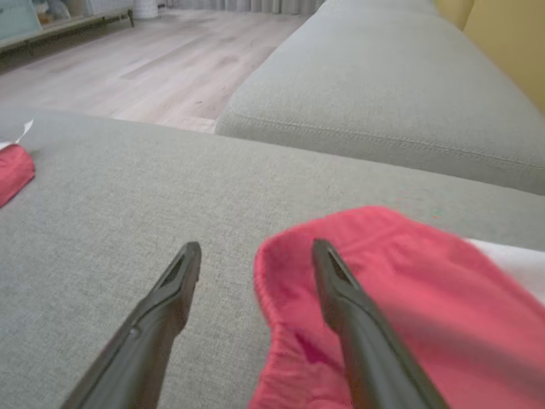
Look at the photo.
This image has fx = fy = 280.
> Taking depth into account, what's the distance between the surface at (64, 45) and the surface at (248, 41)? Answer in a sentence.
The actual distance between the surface at (64, 45) and the surface at (248, 41) is close to 139 cm.
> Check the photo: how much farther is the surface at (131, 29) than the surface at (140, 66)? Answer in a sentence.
Along the optical axis, the surface at (131, 29) is offset behind the surface at (140, 66) by 75 cm.
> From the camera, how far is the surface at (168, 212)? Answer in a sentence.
The surface at (168, 212) lies at roughly 21 cm from the camera.
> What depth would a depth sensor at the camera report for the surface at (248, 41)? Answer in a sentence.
The surface at (248, 41) sits 216 cm from the camera.
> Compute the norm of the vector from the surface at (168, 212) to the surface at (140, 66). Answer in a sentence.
The Euclidean distance from the surface at (168, 212) to the surface at (140, 66) measures 184 cm.
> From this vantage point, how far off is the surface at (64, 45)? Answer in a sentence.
The picture puts the surface at (64, 45) at a depth of 206 cm.
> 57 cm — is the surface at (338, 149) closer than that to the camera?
Yes.
